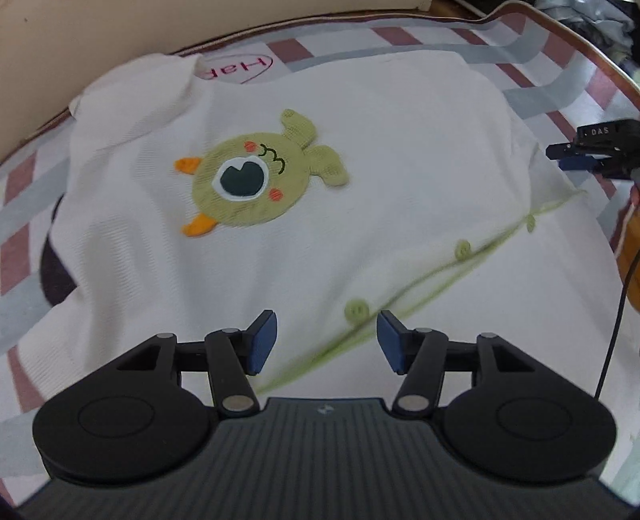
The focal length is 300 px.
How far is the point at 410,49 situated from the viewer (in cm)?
37.4

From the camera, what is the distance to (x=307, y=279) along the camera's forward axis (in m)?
0.22

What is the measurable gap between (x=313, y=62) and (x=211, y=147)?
18.7cm

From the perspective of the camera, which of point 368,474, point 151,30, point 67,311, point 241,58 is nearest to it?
point 368,474

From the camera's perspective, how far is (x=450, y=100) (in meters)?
0.32

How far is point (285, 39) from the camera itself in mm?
356

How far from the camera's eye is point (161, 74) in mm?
302

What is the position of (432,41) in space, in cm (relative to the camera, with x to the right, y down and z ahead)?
(19.3, -36.3, 39.6)

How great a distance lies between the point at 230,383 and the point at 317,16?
0.51 metres

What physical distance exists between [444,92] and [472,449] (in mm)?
401

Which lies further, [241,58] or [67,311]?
[241,58]

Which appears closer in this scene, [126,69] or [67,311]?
[67,311]

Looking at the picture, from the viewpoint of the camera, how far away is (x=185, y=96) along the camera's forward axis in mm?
297

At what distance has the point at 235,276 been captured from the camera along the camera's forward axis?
0.22 metres

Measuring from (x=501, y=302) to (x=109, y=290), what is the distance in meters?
0.33

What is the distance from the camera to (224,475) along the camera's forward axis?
1.60 inches

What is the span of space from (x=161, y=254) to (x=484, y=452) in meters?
0.24

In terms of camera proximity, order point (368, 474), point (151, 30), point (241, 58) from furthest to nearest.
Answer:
point (241, 58) > point (151, 30) > point (368, 474)

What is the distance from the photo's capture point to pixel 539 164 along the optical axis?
0.30 metres

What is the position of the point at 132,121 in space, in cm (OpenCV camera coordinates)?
(-21.9, -15.4, 28.0)

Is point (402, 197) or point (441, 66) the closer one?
point (402, 197)

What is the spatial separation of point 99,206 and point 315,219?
0.21 metres

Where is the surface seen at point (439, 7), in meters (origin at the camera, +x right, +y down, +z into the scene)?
(0.261, -0.533, 0.452)
